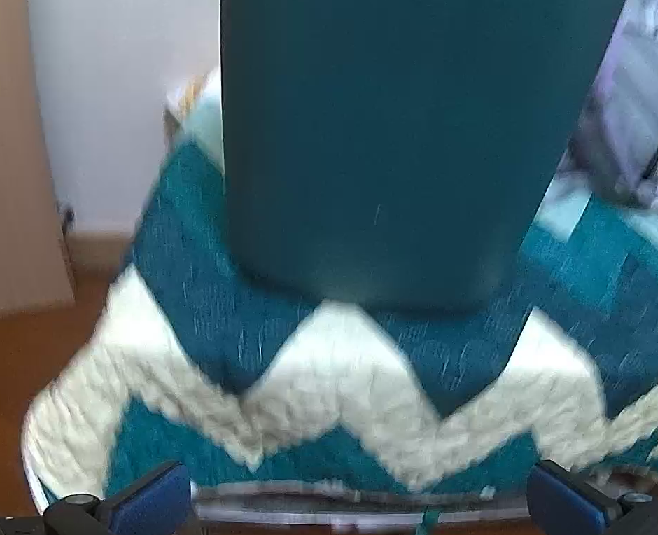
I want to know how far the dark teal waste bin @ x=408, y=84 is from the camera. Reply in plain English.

The camera is separated from the dark teal waste bin @ x=408, y=84 by 24.0 cm.

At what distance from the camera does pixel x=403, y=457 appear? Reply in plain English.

The depth of pixel x=403, y=457 is 37.0 cm.

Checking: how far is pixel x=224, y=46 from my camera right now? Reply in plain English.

The z-distance from the camera to pixel x=224, y=46 is 26.0 cm.

